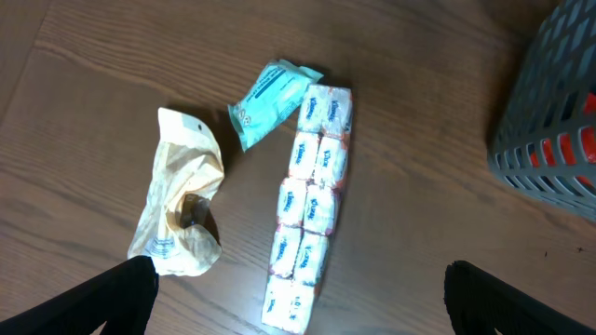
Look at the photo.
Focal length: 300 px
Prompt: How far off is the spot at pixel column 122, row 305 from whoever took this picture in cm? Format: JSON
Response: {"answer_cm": 7.9}

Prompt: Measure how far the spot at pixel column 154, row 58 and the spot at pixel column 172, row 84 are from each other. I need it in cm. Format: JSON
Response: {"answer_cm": 5.1}

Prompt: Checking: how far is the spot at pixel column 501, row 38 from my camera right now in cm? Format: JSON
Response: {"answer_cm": 39.0}

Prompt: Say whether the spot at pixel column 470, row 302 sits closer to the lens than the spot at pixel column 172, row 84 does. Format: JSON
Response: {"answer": true}

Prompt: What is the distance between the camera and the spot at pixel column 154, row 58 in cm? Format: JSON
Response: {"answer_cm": 43.8}

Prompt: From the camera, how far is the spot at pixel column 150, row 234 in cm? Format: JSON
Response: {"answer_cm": 39.3}

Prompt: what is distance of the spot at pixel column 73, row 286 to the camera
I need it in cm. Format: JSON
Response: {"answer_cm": 42.4}

